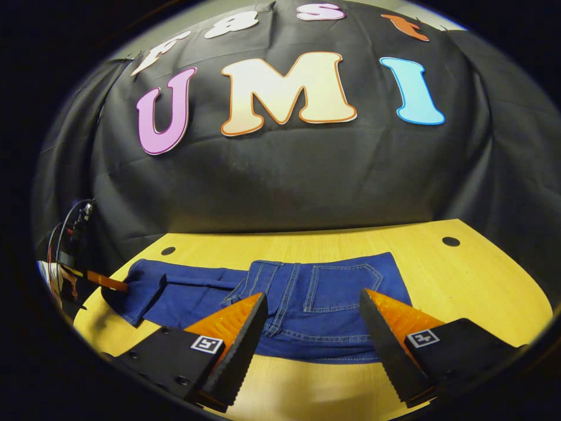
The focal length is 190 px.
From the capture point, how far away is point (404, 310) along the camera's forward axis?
0.088 meters

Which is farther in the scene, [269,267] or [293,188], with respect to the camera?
[293,188]

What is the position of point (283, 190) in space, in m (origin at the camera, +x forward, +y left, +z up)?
(0.513, -0.008, 0.061)

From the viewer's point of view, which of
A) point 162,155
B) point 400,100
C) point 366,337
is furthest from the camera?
point 162,155

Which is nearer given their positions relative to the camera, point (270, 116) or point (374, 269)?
point (374, 269)

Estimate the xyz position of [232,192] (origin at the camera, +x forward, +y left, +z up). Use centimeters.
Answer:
(53.9, 14.2, 5.9)

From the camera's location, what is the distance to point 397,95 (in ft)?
1.154

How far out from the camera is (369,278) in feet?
0.894

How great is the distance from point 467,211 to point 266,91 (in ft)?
2.671

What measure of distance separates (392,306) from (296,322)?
197 millimetres

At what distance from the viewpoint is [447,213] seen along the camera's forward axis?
0.450 m

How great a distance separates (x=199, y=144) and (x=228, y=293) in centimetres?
45.2

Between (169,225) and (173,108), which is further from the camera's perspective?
(169,225)

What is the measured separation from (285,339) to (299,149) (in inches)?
18.39

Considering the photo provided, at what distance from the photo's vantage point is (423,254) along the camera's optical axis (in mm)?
333

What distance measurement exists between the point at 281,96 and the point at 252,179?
0.893ft

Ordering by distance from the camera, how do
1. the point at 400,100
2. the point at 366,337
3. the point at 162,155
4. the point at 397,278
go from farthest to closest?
the point at 162,155, the point at 400,100, the point at 397,278, the point at 366,337

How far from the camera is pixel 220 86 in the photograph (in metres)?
0.412

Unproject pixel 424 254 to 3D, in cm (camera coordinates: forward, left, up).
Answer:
(33.4, -33.6, -11.8)

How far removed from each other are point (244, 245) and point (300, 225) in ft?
0.586

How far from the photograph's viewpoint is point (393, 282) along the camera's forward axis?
0.238 m

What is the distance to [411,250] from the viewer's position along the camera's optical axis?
362mm

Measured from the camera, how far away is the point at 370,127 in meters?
0.405
